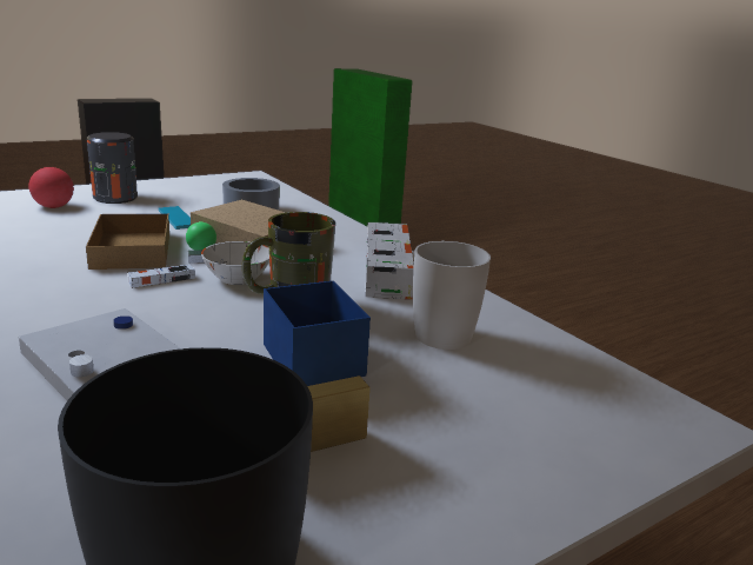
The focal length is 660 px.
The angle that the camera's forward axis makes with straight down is 68 degrees.
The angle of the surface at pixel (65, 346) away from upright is 89 degrees.
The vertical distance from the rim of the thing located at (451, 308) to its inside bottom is 9.8 cm.
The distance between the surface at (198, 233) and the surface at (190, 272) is 9.3 cm.
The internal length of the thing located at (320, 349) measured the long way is 9.2 cm.
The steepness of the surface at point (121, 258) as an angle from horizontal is 90 degrees.
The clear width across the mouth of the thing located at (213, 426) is 13.6 cm.
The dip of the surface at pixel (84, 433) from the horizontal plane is 88 degrees.
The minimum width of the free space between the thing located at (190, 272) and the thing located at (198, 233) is 6.6 cm.
